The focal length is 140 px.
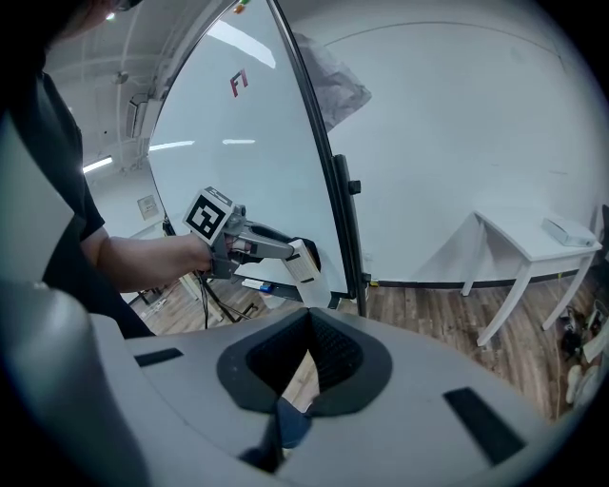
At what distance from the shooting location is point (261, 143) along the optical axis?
26.3 centimetres

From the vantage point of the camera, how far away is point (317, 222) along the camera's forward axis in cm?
29.8

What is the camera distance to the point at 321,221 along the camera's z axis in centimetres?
29.3

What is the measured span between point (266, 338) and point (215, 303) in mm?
2267

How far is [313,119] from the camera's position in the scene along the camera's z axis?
200 millimetres

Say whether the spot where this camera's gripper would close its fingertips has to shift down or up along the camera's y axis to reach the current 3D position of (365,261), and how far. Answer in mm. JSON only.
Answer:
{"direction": "down", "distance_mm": 147}

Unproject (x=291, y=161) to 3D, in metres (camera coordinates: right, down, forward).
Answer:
(-0.029, -0.154, 0.257)

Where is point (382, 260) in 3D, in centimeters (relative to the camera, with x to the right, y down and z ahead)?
(70.3, 18.3, 124.6)

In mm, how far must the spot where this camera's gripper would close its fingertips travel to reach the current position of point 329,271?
250

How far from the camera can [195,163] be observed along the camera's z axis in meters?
0.39

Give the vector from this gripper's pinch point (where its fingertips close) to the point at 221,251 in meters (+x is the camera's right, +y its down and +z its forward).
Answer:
(-0.133, -0.035, 0.108)

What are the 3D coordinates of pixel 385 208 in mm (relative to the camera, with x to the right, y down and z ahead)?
(615, -248, 1021)

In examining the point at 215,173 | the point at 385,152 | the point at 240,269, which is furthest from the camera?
the point at 385,152

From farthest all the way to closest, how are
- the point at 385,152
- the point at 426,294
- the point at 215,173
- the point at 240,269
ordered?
the point at 426,294
the point at 385,152
the point at 240,269
the point at 215,173

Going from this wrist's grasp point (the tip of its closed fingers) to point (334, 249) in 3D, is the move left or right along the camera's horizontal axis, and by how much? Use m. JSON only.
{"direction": "right", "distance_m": 0.068}

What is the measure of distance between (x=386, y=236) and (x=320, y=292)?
40.66 inches

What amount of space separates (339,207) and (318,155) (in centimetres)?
10.1

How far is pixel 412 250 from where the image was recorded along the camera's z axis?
1060mm

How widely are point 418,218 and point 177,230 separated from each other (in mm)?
1764

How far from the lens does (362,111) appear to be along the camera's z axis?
0.76 m

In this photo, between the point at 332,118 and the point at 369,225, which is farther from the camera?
the point at 369,225

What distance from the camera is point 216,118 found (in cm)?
27.3

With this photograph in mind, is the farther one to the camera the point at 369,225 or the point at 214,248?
the point at 369,225

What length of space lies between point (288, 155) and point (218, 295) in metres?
2.47

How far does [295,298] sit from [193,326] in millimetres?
2124

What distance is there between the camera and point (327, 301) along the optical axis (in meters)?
0.35

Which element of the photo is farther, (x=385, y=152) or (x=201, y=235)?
(x=385, y=152)
